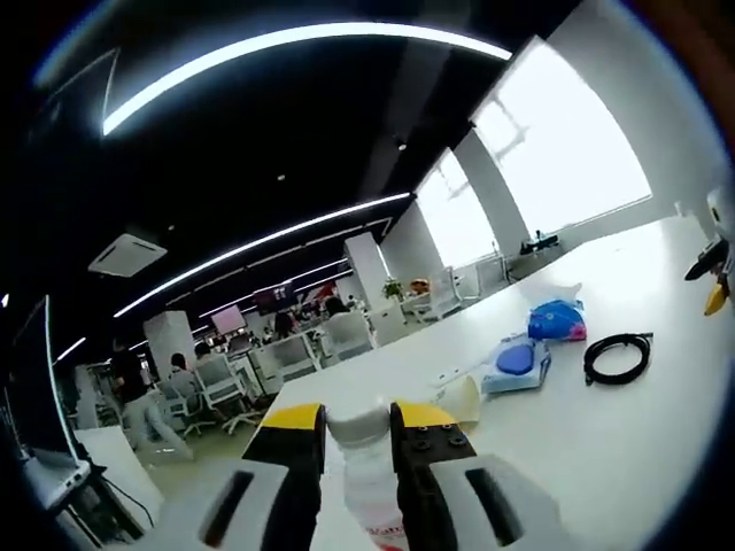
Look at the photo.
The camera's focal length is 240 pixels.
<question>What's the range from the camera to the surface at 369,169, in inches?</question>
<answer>about 155 inches</answer>
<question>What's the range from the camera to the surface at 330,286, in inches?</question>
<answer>about 231 inches</answer>
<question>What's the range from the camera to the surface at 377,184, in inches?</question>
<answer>about 178 inches</answer>
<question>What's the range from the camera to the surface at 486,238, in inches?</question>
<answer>about 141 inches</answer>
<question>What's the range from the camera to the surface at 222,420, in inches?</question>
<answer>about 109 inches</answer>
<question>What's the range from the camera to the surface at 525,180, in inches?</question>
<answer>about 91 inches</answer>
